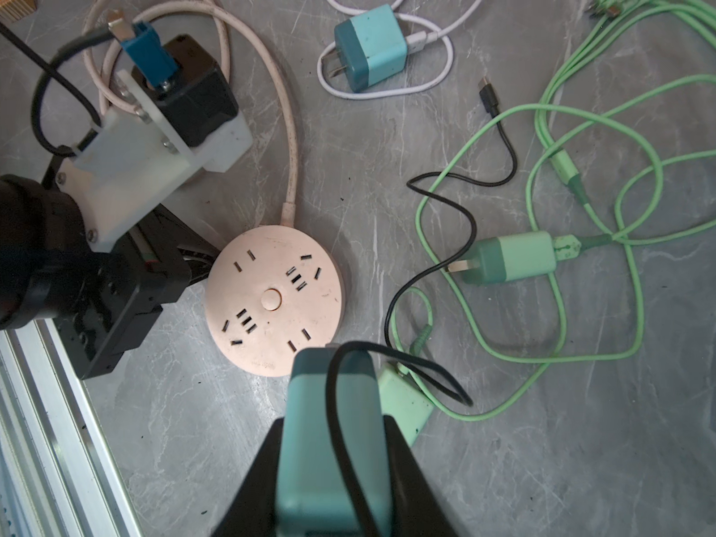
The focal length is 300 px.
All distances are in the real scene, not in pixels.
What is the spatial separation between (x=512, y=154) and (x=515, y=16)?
10.5 centimetres

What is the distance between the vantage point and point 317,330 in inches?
8.20

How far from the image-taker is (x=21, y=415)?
24.0 centimetres

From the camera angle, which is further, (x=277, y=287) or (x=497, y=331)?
(x=497, y=331)

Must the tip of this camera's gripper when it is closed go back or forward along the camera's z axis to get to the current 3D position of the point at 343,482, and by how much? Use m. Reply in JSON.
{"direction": "back", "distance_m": 0.029}

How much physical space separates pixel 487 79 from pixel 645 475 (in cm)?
28.9

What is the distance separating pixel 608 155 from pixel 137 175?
1.010ft

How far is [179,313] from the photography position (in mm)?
240

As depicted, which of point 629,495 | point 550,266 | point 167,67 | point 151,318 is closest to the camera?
point 167,67

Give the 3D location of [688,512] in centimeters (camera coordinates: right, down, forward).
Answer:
(22.2, 15.3, 22.5)

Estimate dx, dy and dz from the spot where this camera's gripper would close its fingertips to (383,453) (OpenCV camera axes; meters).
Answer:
(0.013, -0.006, -0.021)

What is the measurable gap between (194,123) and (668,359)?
12.98 inches

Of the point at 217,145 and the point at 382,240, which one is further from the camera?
the point at 382,240

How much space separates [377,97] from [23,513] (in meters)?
0.44

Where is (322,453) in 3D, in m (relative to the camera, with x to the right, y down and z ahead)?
(-0.009, 0.040, 0.071)

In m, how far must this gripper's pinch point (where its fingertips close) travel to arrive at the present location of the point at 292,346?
0.12

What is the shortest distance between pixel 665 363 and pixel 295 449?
0.28 meters

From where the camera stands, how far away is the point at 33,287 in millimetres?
113

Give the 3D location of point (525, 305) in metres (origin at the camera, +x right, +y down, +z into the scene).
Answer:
(0.123, 0.025, 0.234)

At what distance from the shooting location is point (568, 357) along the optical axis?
213 millimetres

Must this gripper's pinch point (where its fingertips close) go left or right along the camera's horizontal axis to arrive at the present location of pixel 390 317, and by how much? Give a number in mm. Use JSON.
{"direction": "right", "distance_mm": 30}

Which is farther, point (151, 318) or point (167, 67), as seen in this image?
point (151, 318)

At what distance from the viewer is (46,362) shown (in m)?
0.24

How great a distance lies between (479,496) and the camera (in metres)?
0.23

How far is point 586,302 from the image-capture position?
0.23 metres

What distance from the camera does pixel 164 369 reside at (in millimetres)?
238

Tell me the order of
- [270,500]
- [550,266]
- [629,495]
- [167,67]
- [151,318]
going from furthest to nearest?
[629,495]
[550,266]
[151,318]
[167,67]
[270,500]
